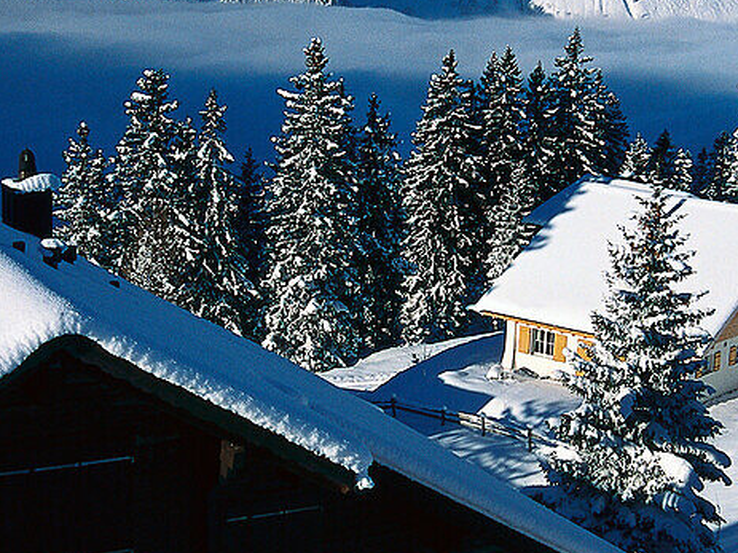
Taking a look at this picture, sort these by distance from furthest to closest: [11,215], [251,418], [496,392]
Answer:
[496,392]
[11,215]
[251,418]

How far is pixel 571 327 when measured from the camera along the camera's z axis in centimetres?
3651

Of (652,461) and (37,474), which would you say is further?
(652,461)

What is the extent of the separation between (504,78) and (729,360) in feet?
69.7

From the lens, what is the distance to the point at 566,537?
11486 millimetres

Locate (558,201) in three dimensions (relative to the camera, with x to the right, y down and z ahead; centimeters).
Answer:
(833, -328, 4354)

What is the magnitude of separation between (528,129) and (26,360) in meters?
45.9

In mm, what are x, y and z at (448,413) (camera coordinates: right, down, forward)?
(2707, 4599, 33626)

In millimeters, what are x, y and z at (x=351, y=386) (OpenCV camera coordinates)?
(-645, 4312, 39479)

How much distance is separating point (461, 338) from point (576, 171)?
1316cm

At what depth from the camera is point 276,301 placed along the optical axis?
155ft

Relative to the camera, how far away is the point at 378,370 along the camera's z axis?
40833 millimetres

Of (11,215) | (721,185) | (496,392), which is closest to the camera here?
(11,215)

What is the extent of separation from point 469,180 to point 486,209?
207 cm

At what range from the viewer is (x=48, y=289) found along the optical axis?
966cm

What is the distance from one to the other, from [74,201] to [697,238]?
3502cm

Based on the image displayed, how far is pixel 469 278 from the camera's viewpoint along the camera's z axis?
50658 mm

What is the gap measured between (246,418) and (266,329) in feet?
128

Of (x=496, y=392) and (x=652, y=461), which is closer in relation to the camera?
(x=652, y=461)

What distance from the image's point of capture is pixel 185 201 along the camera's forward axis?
4933cm

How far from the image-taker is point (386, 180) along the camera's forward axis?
162 feet

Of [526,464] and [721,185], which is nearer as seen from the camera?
[526,464]

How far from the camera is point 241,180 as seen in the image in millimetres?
58162
